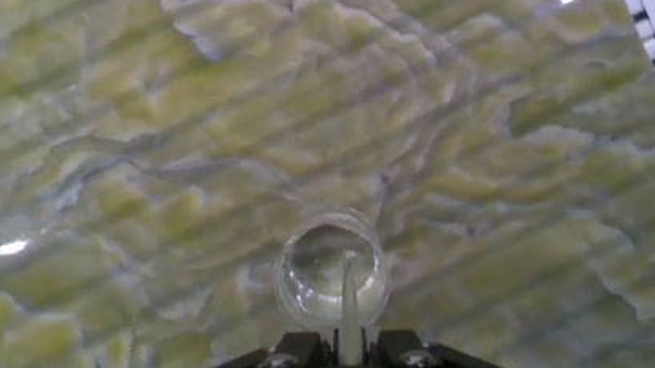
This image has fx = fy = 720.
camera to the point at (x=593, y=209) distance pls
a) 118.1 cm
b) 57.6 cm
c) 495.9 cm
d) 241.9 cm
b
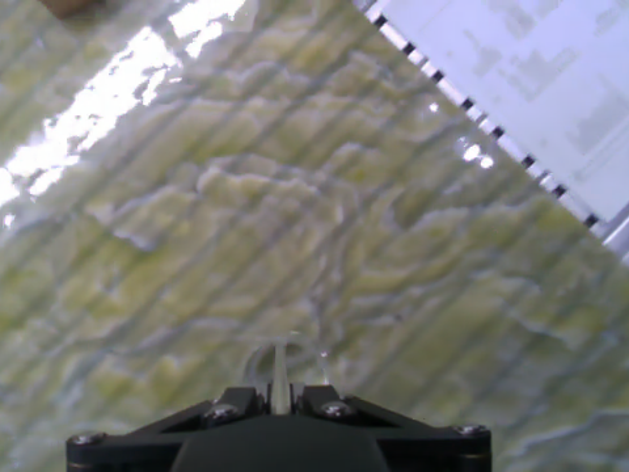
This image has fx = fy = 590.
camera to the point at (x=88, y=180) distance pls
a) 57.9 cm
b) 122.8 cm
a
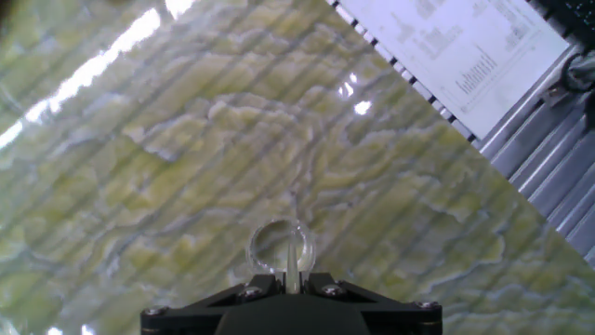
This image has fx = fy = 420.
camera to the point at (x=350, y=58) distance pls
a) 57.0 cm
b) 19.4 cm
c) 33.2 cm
a
